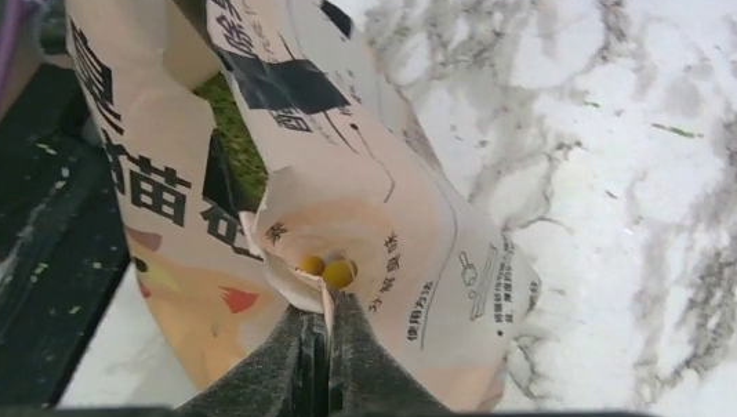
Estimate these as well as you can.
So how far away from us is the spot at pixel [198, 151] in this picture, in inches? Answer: 6.1 in
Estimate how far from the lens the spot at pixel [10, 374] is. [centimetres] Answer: 30.6 cm
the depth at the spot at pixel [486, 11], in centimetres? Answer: 39.7 cm
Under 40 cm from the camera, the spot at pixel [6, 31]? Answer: yes
